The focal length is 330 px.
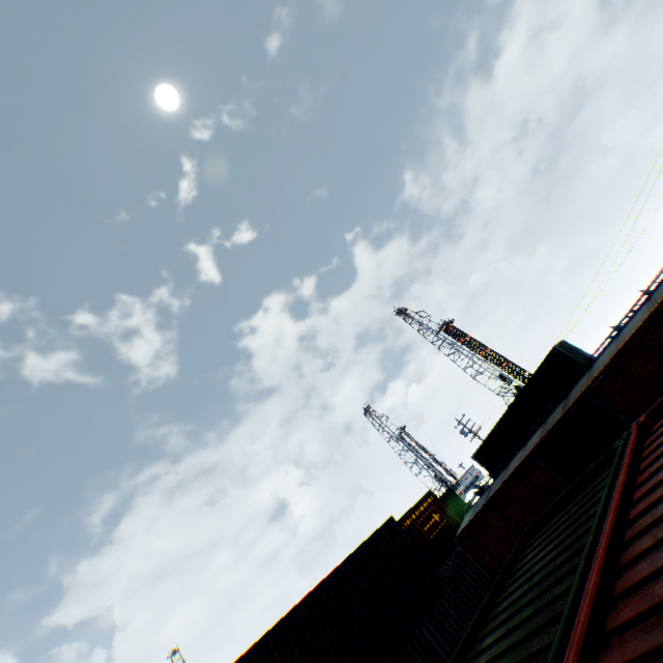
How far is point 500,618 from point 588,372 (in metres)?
8.20

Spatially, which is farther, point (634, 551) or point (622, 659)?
point (634, 551)

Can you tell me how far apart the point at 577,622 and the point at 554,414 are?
974cm

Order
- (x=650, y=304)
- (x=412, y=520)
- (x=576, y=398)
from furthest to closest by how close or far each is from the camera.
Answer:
(x=412, y=520), (x=576, y=398), (x=650, y=304)

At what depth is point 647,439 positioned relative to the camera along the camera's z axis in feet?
12.6

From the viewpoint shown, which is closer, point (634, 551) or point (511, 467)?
point (634, 551)

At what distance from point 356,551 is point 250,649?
5.17 metres

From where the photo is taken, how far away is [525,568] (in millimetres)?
4398

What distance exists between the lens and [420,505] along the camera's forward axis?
20.1m

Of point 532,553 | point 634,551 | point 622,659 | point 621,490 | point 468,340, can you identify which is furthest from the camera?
point 468,340

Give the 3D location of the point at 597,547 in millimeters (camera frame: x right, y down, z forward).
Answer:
(2071, 1684, 2584)

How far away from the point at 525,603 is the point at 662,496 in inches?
74.7

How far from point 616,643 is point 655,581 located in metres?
0.44

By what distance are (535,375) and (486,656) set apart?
2495cm

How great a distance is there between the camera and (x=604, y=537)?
8.55 feet

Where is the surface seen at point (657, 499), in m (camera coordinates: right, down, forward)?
(2.58, 1.33, 2.63)

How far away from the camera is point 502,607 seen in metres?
4.05

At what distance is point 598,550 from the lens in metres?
2.53

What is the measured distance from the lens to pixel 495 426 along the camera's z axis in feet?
89.2

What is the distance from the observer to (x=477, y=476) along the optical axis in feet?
234

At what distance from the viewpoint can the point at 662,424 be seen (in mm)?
3857

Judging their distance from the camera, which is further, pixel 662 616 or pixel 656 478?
pixel 656 478

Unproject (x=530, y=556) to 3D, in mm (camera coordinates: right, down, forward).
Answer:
(2763, 3122, 4594)
